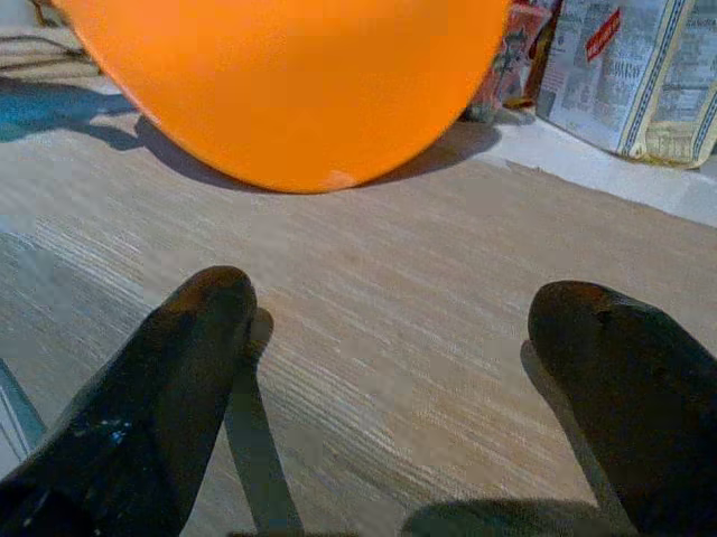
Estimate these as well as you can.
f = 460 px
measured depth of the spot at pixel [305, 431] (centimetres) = 9.3
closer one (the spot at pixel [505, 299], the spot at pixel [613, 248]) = spot at pixel [505, 299]
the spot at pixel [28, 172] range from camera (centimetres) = 15.6
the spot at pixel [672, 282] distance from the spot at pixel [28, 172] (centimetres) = 22.9
